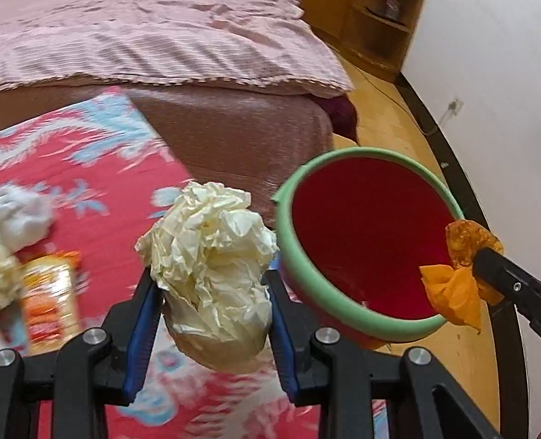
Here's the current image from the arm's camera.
Prompt: How far from the red bin at (367, 242) is the crumpled cream paper wad at (212, 273)? I need it in m. Roughly is fine. Leave out the unit.
Response: 0.43

Prompt: How far from the spot at (311, 333) is the spot at (406, 17)? I need it in m. Roughly is fine. Leave out the unit.
Response: 2.51

Prompt: How far from the spot at (437, 250) is the spot at (66, 118)? I need it in m. Roughly is fine. Leave out the unit.
Response: 0.51

Prompt: How far from the spot at (279, 433) is the spot at (440, 47)? I need it in m. Roughly is fine. Leave out the unit.
Response: 2.01

Prompt: Please report the distance between the lens and the crumpled cream paper wad at (212, 273). I need it in m. Roughly is fine. Leave out the unit.
Response: 0.10

Prompt: So how far away from us is the red bin at (367, 242) in this picture? I need it in m. Roughly is fine. Leave out the unit.
Response: 0.49

Prompt: What's the camera's distance to the spot at (66, 118)? I need it in m. Roughly is fine. Leave out the unit.
Response: 0.31

